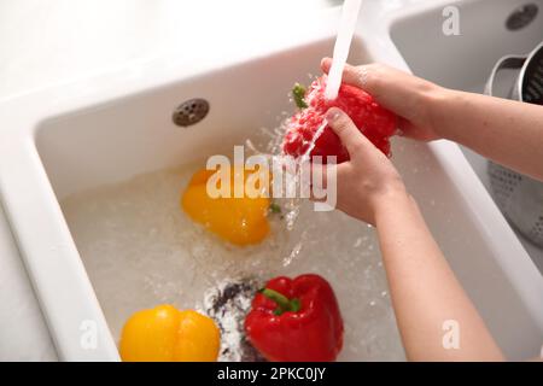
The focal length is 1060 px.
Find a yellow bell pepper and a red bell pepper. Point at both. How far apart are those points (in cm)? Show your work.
Yellow bell pepper: pixel (169, 337), depth ≈ 93.8 cm
Red bell pepper: pixel (328, 139), depth ≈ 86.7 cm
Difference across the image ≈ 22.0 cm
Depth difference = 93.8 - 86.7 = 7.1 cm
Straight-line distance = √(difference across the image² + depth difference²) = √(22.0² + 7.1²) = 23.1 cm
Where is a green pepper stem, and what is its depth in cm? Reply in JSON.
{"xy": [281, 302], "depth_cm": 96.7}
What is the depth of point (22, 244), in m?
0.876
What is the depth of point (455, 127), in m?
0.894
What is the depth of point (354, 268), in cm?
105.3
